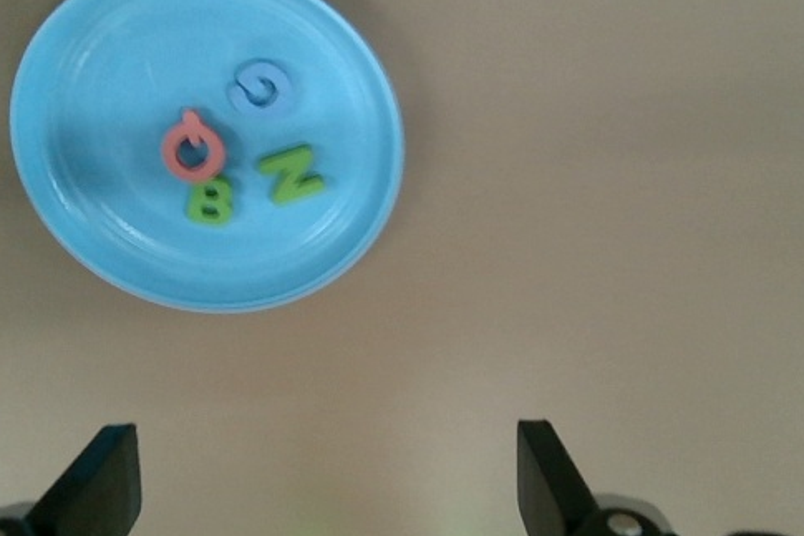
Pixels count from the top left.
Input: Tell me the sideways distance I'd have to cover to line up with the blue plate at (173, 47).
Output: left by 8.7 centimeters
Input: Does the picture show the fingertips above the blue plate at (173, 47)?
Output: no
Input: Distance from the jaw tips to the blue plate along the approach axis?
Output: roughly 17.5 centimeters
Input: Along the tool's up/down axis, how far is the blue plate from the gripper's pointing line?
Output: up by 11.7 centimeters
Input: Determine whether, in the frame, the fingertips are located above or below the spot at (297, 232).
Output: below
